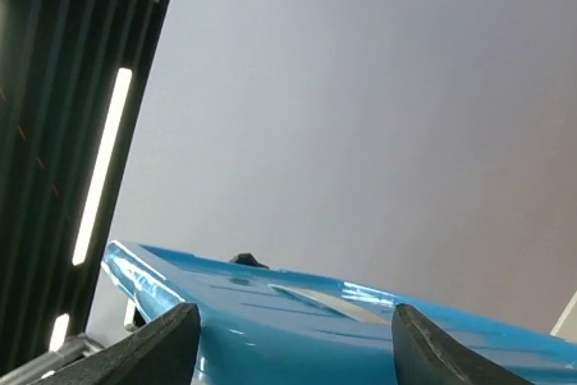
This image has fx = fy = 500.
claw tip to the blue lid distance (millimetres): 12
